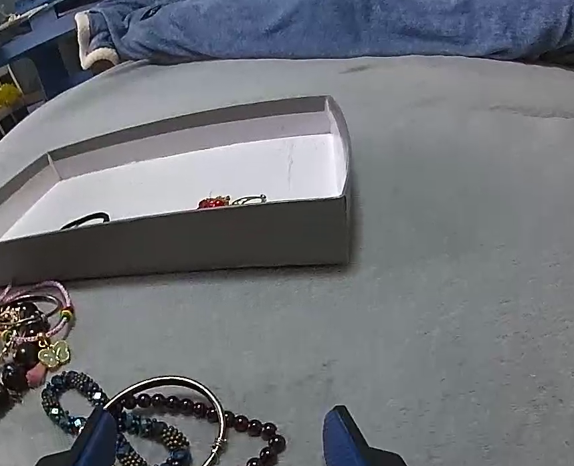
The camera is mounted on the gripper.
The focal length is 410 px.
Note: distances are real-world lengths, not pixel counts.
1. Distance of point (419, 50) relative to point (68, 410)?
36.5 inches
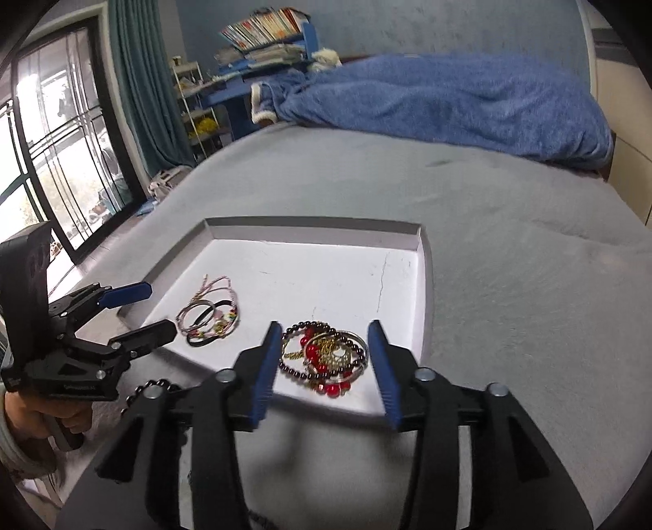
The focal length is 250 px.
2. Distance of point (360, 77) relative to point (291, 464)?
48.9 inches
